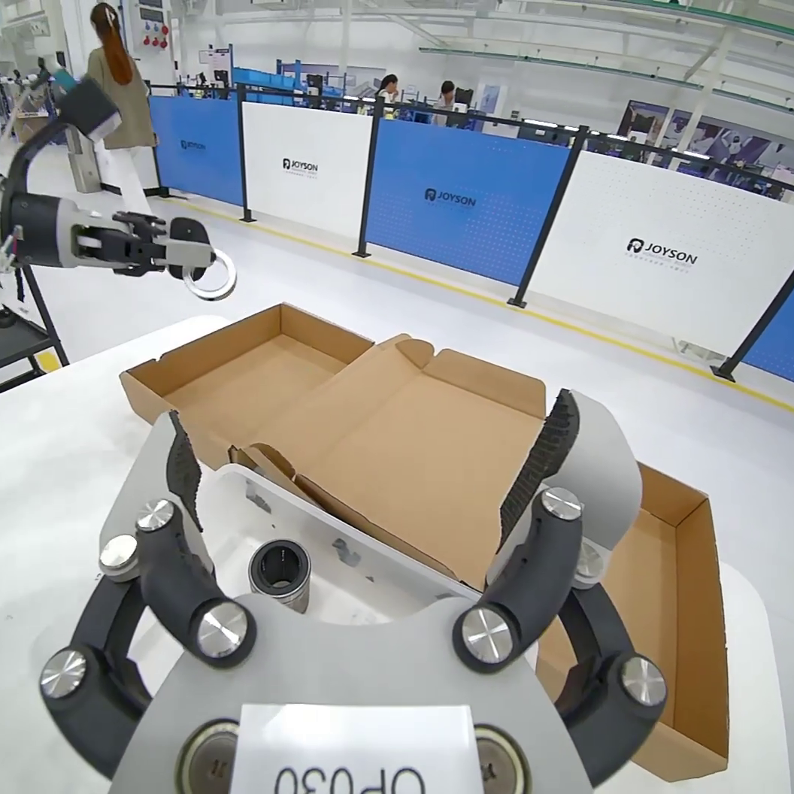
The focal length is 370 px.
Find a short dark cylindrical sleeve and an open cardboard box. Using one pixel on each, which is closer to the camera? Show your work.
Short dark cylindrical sleeve: at (277, 577), depth: about 32.1 cm
Open cardboard box: at (374, 445), depth: about 45.8 cm
Compare the depths: 32.1 < 45.8
Closer to the camera: short dark cylindrical sleeve
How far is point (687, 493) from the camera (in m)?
0.453
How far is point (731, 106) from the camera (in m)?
2.846
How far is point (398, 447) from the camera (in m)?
0.459
